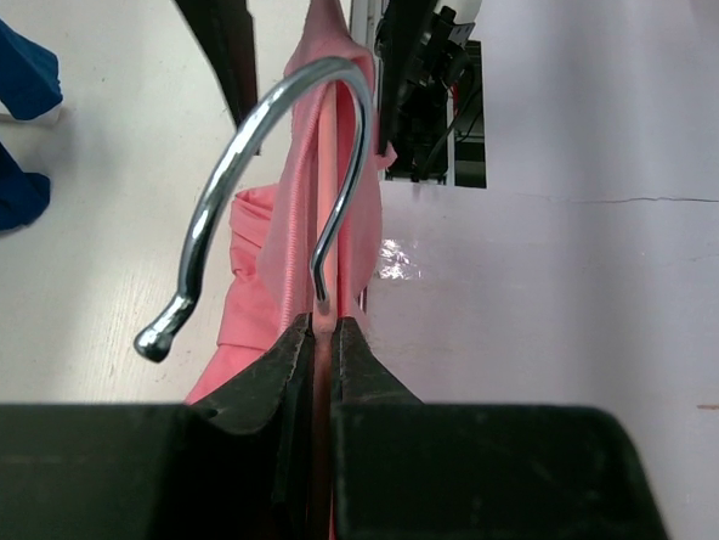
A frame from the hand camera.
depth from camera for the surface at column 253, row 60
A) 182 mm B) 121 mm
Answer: A
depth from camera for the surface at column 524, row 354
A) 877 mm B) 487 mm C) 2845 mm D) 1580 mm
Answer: B
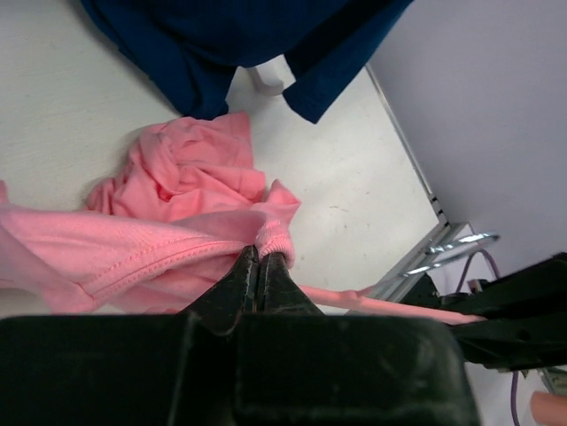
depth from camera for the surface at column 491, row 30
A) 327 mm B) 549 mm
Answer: B
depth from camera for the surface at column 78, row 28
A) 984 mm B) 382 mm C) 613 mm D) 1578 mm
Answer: B
